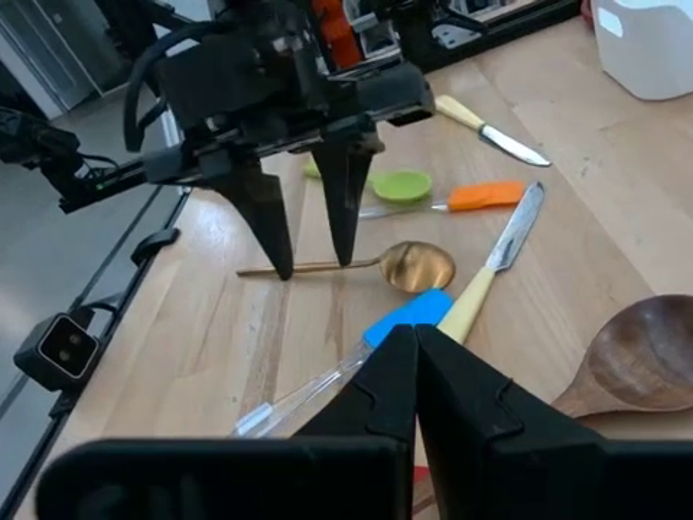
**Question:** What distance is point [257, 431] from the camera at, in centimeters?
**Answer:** 28.7 cm

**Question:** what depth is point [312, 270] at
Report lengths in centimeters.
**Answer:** 39.8 cm

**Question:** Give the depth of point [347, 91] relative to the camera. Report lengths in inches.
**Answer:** 10.0 in

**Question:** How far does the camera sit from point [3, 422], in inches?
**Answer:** 74.0 in

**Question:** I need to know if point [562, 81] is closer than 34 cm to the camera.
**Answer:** No

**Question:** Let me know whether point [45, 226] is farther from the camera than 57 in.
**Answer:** Yes

